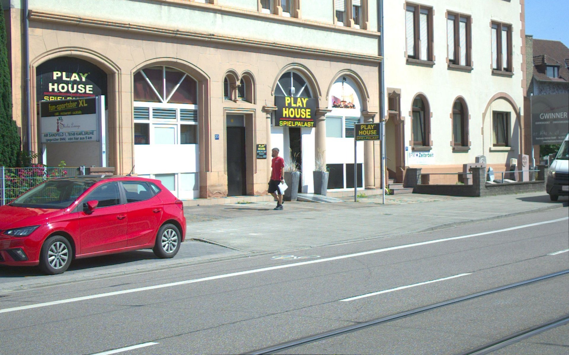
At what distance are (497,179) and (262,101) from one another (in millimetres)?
13581

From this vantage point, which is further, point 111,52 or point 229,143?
point 229,143

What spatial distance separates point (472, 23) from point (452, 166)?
6217mm

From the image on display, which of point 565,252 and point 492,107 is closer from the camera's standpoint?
point 565,252

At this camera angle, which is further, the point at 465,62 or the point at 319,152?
the point at 465,62

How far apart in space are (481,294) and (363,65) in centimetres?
2390

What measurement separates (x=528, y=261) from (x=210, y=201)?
48.3 ft

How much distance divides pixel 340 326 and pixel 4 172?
15063mm

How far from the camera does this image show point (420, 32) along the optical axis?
127 ft

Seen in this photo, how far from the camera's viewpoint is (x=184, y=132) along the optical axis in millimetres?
28692

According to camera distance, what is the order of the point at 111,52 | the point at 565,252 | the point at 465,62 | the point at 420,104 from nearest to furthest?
1. the point at 565,252
2. the point at 111,52
3. the point at 420,104
4. the point at 465,62

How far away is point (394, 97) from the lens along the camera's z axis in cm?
3674

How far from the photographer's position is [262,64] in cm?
3092

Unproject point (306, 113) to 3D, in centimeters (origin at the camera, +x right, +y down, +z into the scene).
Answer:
(77, -193, 3268)

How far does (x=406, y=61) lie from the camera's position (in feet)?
123

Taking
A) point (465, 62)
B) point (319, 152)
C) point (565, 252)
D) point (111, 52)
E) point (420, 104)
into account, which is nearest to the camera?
point (565, 252)

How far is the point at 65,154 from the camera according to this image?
92.3 feet

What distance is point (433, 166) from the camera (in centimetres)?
3888

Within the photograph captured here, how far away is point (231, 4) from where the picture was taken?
29.8 meters

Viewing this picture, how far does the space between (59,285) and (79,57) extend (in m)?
11.6

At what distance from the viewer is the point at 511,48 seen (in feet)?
145

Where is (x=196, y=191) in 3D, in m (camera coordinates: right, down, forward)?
(-2.48, 0.50, 29.20)

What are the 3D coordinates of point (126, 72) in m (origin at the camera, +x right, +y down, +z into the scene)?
(-4.09, -2.65, 26.58)
